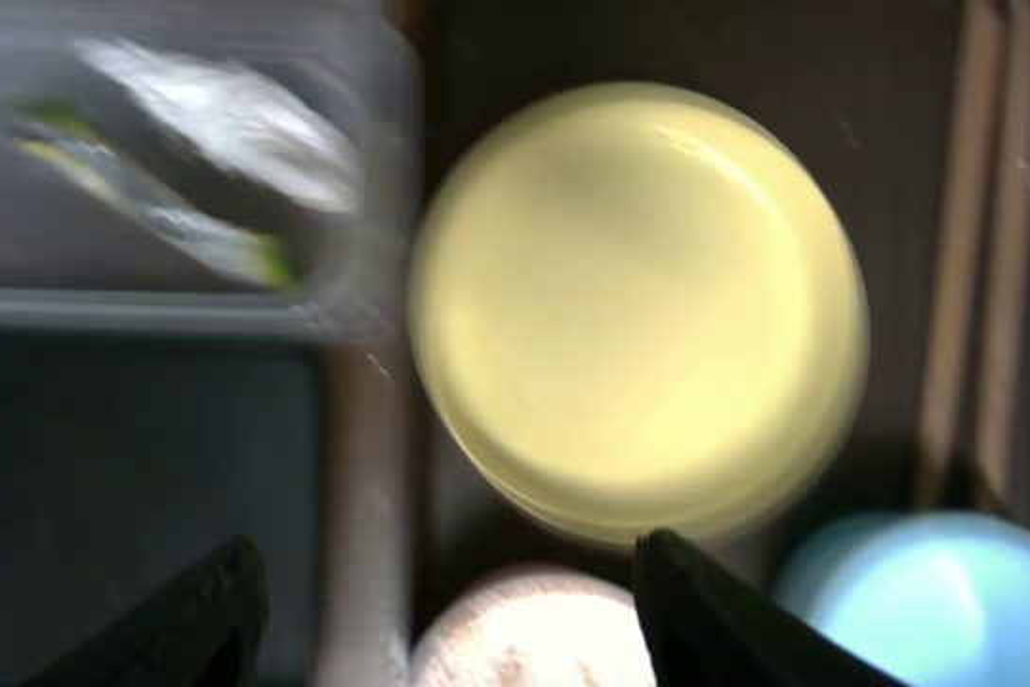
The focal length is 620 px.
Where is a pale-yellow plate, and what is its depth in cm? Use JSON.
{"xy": [641, 321], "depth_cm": 27.4}
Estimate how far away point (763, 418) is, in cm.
27.1
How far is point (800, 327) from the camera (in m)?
0.27
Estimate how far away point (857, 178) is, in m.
0.28
